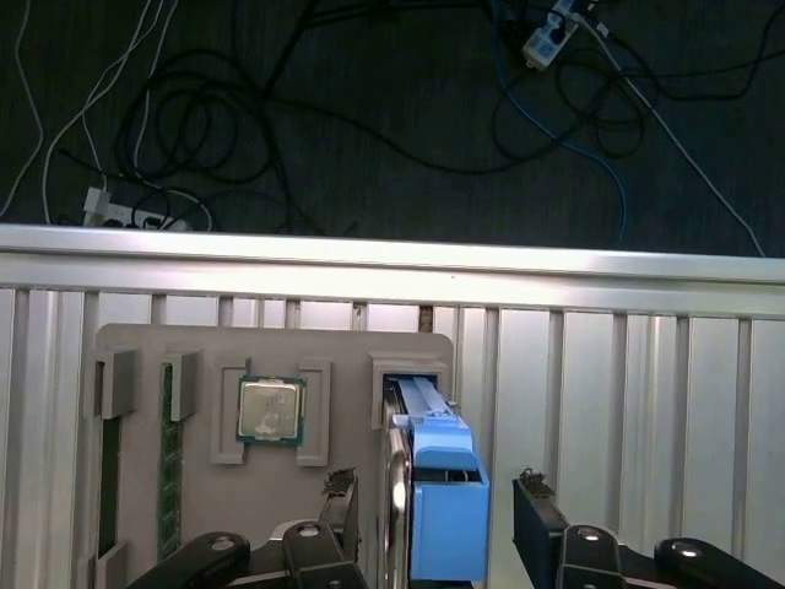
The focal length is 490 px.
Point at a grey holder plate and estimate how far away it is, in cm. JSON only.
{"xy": [331, 351], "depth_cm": 28.2}
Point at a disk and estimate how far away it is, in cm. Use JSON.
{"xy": [440, 496], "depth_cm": 13.1}
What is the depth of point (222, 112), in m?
1.109
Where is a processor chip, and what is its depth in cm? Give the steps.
Position in the image: (269, 409)
Endpoints: (238, 408), (302, 412)
Apparent size = √((302 − 238)² + (412 − 408)²) = 64 px
Actual size ≈ 3.5 cm
Depth = focal length × actual size / apparent size = 490 × 3.5 / 64 = 26.8 cm
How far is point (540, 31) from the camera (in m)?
1.089
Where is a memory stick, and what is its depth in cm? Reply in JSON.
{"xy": [168, 455], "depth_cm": 26.0}
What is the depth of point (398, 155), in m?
1.111
